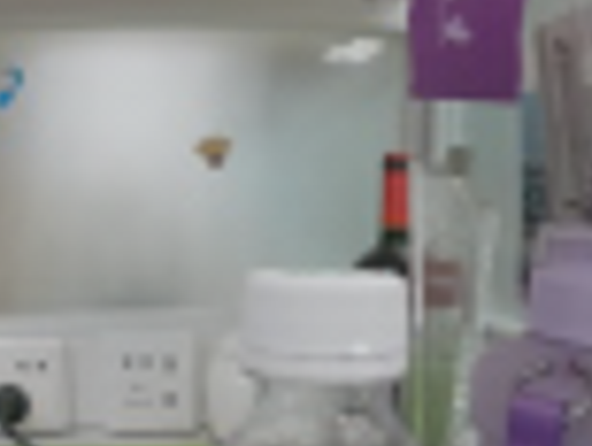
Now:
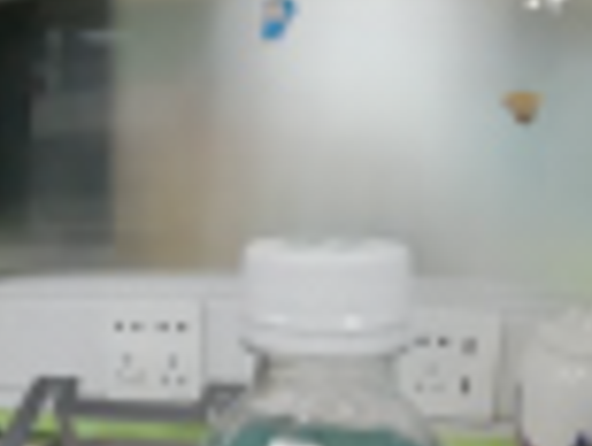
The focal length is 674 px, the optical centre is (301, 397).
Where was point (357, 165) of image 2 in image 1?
[72, 213]
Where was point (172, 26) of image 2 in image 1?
out of view
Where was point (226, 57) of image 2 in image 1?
out of view
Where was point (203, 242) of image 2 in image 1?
out of view
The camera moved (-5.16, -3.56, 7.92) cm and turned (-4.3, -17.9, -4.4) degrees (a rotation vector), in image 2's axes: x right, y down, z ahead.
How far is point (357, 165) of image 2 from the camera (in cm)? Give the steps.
Same point in image 1: (72, 213)
Lens distortion: too large to triangulate
Depth ≈ 49.3 cm
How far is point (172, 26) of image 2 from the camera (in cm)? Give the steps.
Same point in image 1: out of view, so can't triangulate
Depth ≈ 47.2 cm
